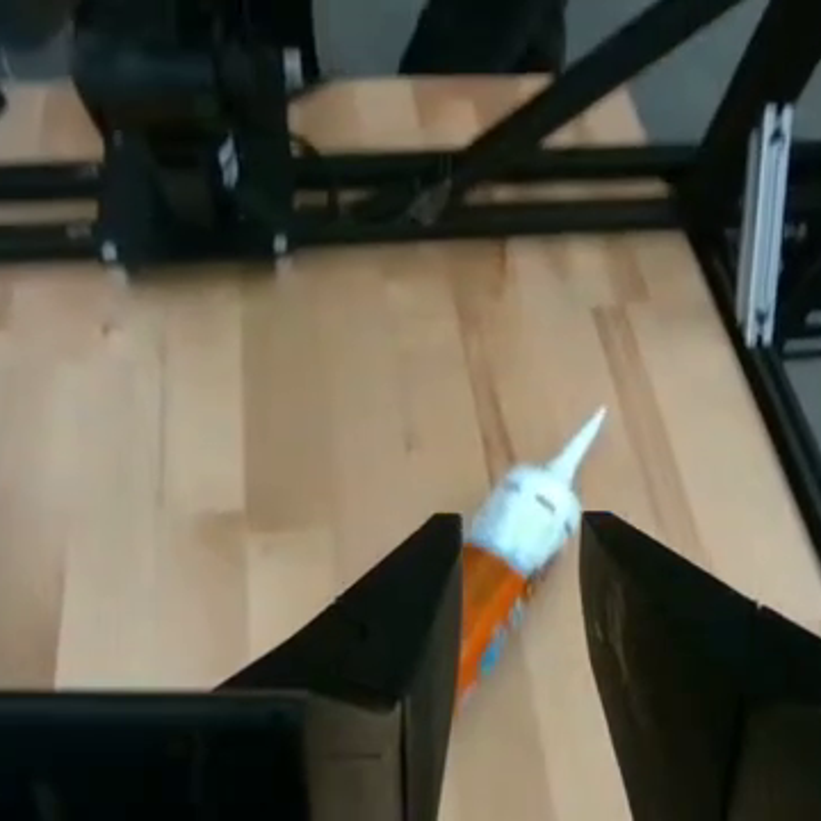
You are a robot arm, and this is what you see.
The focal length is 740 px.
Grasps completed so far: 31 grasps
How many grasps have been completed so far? 31 grasps
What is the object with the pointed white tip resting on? A wooden tabletop
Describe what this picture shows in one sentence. Two dark gripper fingers reach toward an orange and white tube with a pointed nozzle on a wooden surface, with a black metal frame behind it.
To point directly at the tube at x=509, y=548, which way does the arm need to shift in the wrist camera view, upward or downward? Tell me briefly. In the picture, down.
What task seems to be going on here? The gripper seems to be picking up or putting down a tube.
